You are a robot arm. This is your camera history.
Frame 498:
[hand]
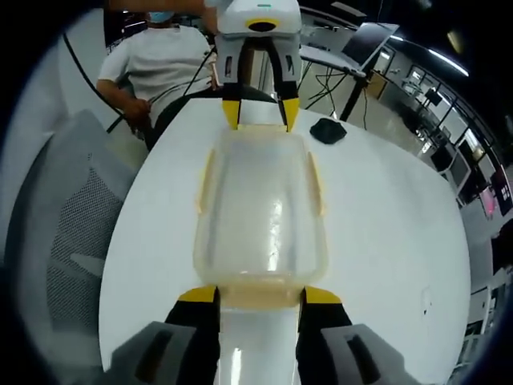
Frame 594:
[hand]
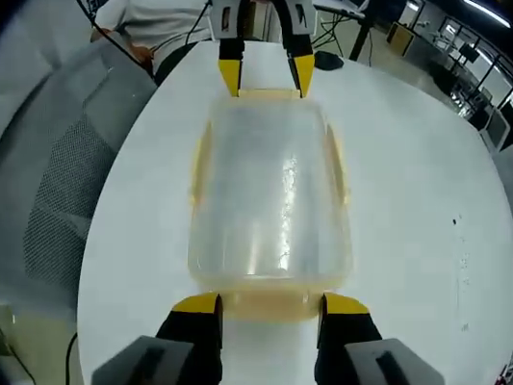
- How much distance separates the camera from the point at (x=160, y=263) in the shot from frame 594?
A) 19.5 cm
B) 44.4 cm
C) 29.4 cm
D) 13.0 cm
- A) 19.5 cm
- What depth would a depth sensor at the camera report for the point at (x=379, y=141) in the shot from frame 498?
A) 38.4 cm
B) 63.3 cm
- A) 38.4 cm
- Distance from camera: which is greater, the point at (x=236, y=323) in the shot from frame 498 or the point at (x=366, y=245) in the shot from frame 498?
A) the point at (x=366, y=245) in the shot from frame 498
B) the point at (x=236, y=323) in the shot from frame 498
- A) the point at (x=366, y=245) in the shot from frame 498
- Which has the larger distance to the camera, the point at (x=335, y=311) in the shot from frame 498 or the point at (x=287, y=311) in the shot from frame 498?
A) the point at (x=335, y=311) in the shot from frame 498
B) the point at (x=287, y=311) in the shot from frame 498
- B) the point at (x=287, y=311) in the shot from frame 498
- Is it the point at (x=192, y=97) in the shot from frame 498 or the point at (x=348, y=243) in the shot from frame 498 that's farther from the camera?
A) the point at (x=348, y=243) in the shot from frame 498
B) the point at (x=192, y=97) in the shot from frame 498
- B) the point at (x=192, y=97) in the shot from frame 498
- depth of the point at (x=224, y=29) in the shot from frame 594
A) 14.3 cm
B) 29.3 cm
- A) 14.3 cm
